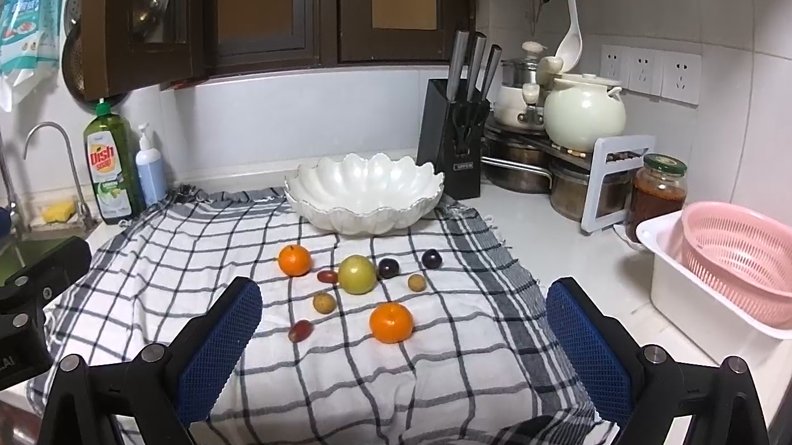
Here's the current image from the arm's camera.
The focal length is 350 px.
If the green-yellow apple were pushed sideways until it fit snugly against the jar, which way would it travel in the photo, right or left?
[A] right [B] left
A
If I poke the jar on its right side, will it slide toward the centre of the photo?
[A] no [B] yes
B
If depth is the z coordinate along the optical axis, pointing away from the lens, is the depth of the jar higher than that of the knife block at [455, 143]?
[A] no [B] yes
A
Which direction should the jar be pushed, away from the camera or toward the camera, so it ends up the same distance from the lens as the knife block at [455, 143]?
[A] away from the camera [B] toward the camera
A
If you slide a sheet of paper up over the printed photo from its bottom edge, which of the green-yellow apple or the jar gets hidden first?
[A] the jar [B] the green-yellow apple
B
